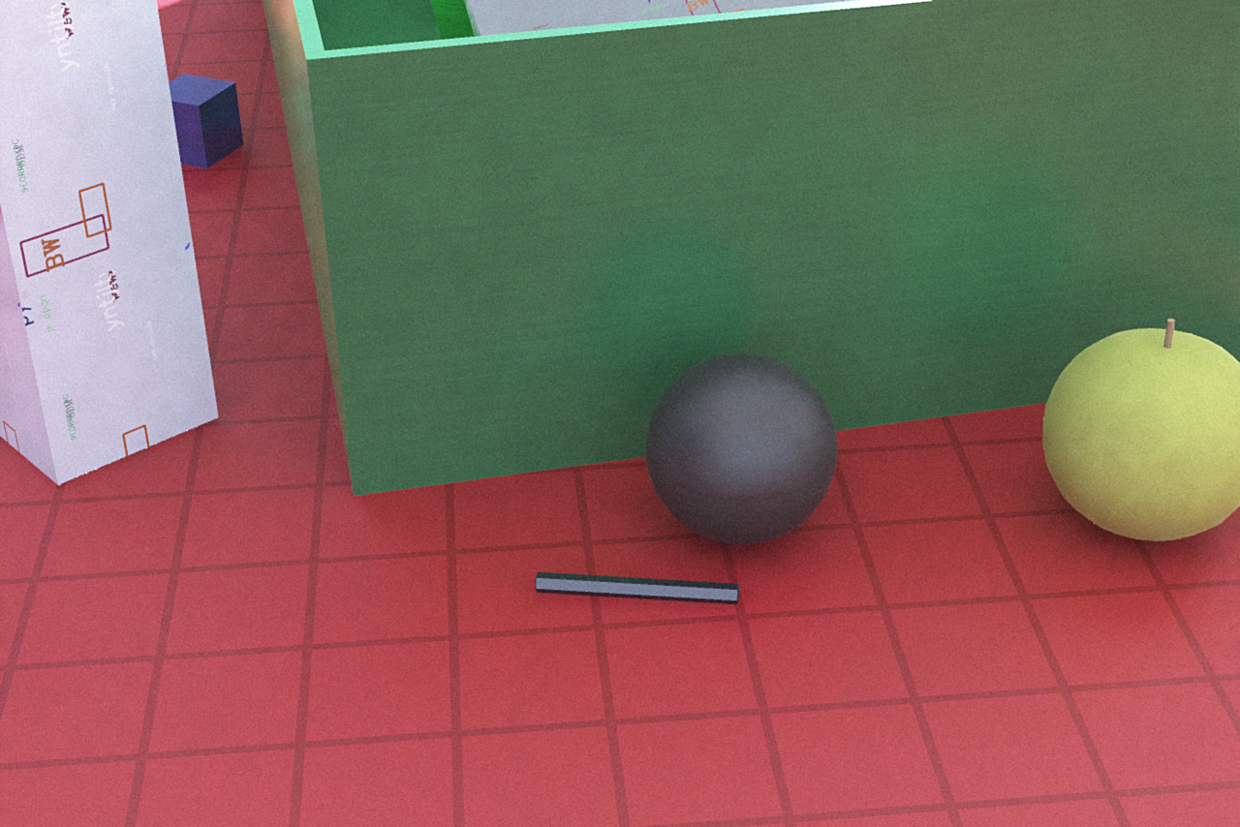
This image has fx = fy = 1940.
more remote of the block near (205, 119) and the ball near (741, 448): The block
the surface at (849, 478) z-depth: 71.7 centimetres
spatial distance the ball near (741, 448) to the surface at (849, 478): 8.9 centimetres
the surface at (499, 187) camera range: 66.1 centimetres
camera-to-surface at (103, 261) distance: 69.7 centimetres
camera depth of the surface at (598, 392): 71.3 centimetres
